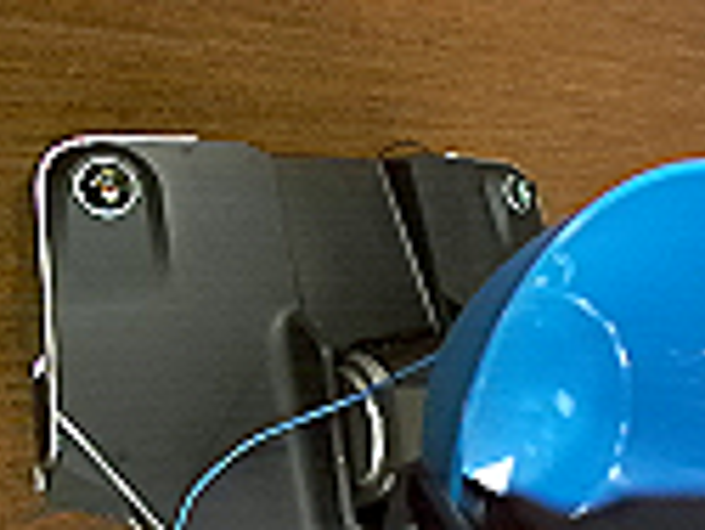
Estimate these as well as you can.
**Looking at this photo, what's the depth of the spot at pixel <420, 324>?**
623 millimetres

**How much distance separates the camera from the spot at pixel <408, 233>?**
658 millimetres

**Camera distance of the spot at pixel <166, 307>?**
458 millimetres

**Let me check the distance from the spot at pixel <166, 307> to the spot at pixel <363, 250>.**
251 millimetres

**Not the pixel distance, the real one: how far is the spot at pixel <408, 233> from the spot at pixel <273, 307>?**
232 millimetres

**Is it the case that the spot at pixel <352, 228> is closer to the camera than the spot at pixel <273, 307>?**
No

**Tell which is farther away: the spot at pixel <363, 250> or the spot at pixel <76, 301>.**
The spot at pixel <363, 250>

